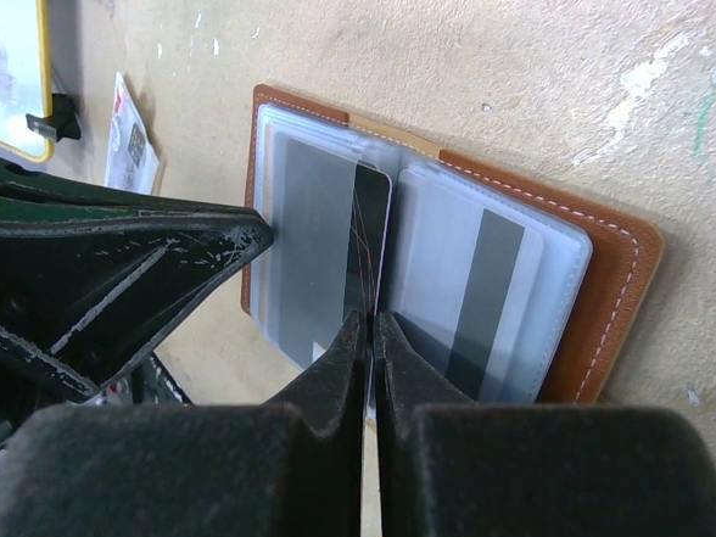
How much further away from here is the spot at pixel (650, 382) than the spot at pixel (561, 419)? ~2.6 inches
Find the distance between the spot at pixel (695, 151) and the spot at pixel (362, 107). ~3.8 inches
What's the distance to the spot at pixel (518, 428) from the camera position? ~1.3 inches
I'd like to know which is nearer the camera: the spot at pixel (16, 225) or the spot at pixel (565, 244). The spot at pixel (565, 244)
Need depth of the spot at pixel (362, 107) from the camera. ~6.1 inches
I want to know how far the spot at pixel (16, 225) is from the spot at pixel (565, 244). ~5.7 inches
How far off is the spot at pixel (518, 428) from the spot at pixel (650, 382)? ~3.4 inches
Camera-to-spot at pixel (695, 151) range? ~3.4 inches
